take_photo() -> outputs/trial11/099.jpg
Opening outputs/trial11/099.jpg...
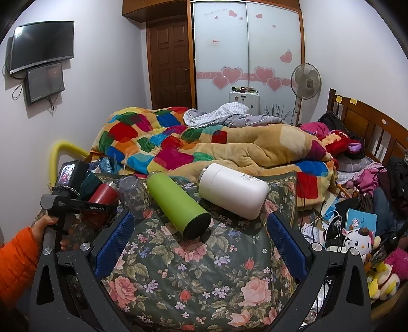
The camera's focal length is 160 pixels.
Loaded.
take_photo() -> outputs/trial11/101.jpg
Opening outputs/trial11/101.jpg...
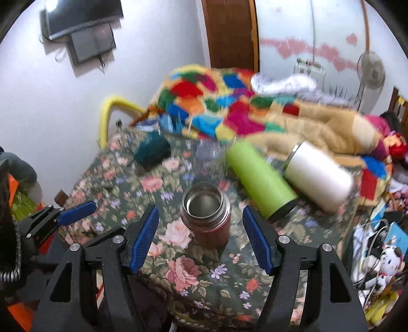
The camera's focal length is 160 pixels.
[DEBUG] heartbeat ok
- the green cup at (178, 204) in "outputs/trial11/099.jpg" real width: 2.4 inches
